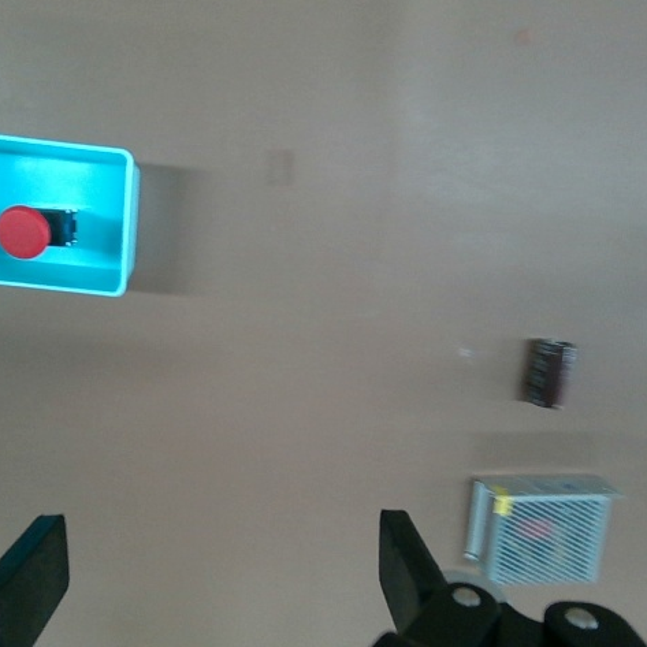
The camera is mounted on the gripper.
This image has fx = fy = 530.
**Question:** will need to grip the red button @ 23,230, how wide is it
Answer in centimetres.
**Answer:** 3.7 cm.

